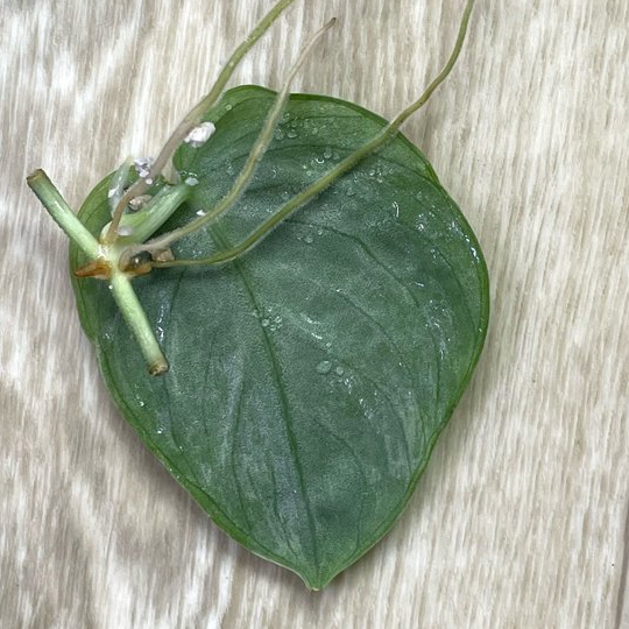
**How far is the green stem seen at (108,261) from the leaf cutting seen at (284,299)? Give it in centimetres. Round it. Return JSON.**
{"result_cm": 3}

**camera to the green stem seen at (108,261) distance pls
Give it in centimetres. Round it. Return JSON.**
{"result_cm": 28}

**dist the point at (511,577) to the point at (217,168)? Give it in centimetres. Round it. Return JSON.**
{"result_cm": 10}

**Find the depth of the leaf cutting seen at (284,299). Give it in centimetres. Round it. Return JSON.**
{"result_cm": 29}

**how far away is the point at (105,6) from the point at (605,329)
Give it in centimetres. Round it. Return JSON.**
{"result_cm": 11}

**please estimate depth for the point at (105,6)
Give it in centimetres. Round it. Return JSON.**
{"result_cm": 30}

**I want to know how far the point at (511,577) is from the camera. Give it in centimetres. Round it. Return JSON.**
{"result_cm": 30}

